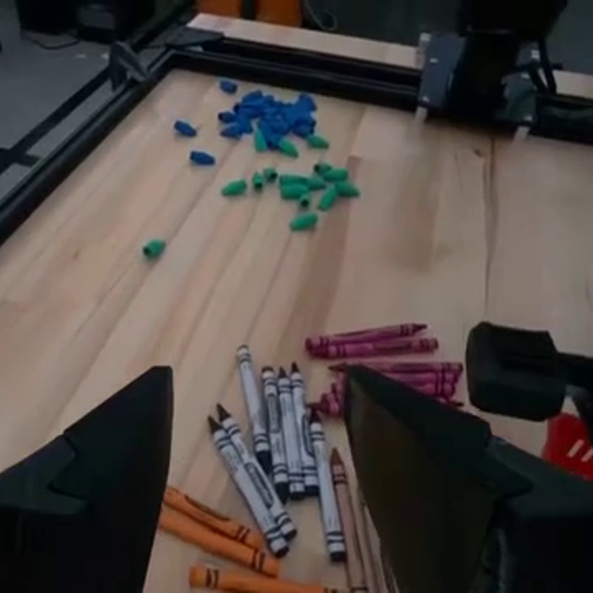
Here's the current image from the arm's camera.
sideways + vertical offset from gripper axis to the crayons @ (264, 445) Right: 1.6cm / down: 13.6cm.
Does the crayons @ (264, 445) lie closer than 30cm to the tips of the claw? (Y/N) Y.
